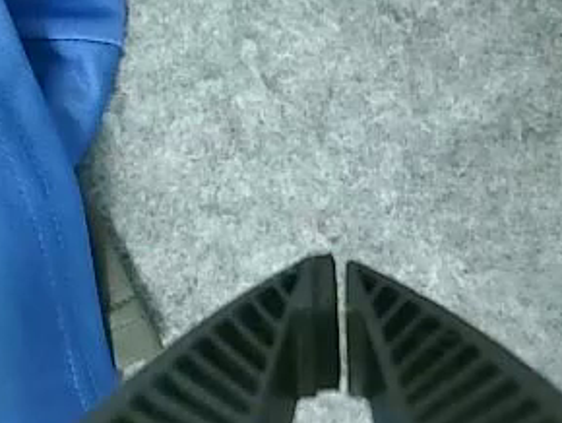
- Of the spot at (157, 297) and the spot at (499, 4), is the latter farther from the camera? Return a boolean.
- False
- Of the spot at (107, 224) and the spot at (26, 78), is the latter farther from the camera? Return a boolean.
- False
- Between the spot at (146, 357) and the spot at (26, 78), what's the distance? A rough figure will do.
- 9 cm
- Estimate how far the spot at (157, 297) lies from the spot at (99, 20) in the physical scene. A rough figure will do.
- 8 cm
